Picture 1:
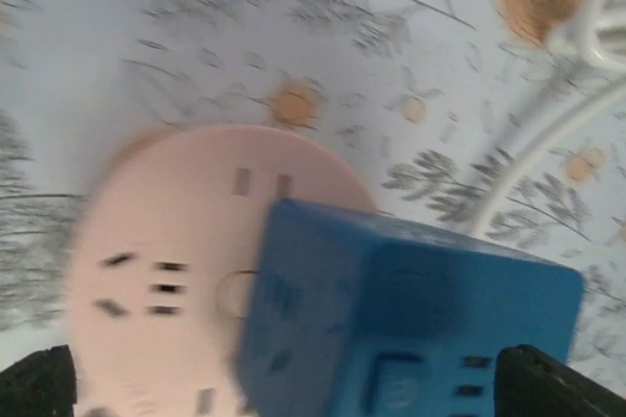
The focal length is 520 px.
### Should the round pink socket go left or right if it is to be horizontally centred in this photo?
right

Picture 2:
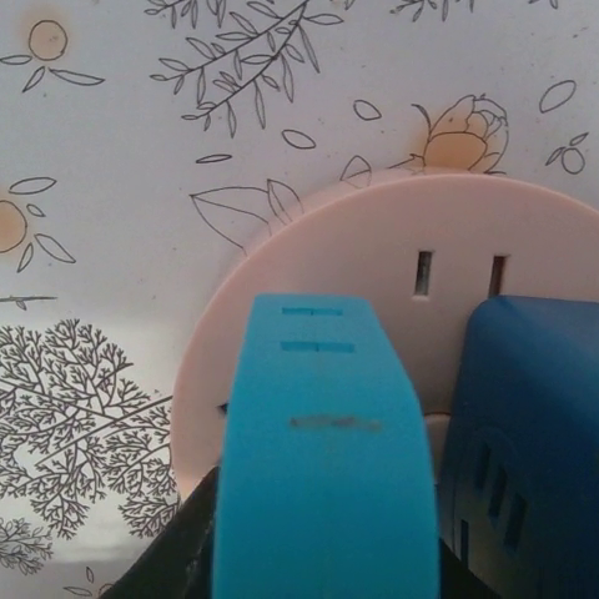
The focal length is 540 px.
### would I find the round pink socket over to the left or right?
right

